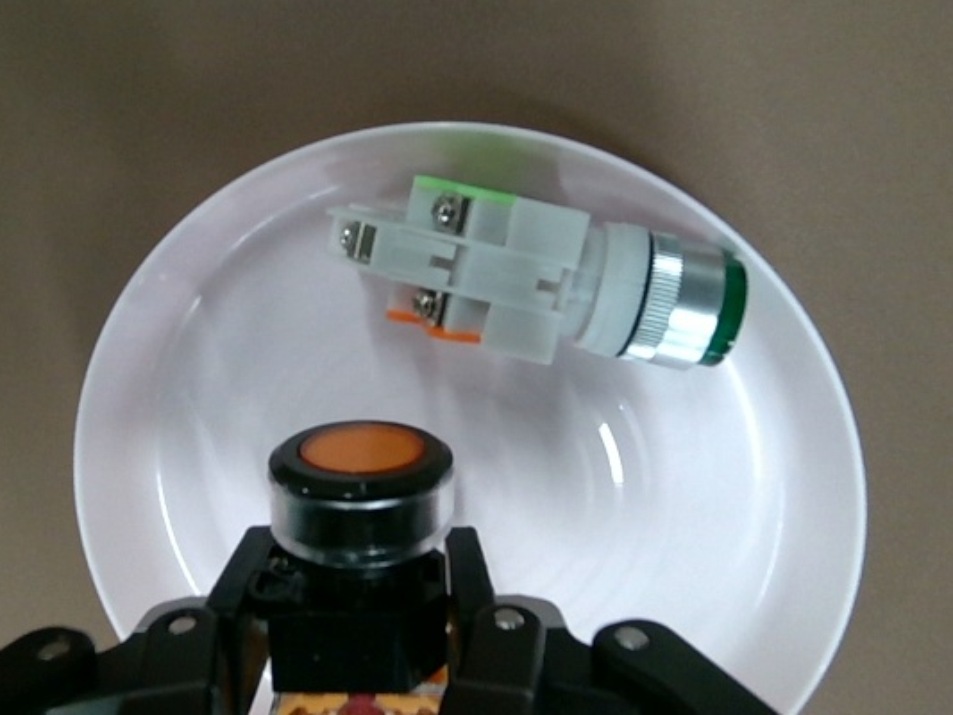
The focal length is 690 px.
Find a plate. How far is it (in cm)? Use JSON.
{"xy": [691, 499], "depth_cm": 16.7}
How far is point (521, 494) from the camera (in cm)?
17.5
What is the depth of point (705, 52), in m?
0.15
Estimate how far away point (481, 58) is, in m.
0.16
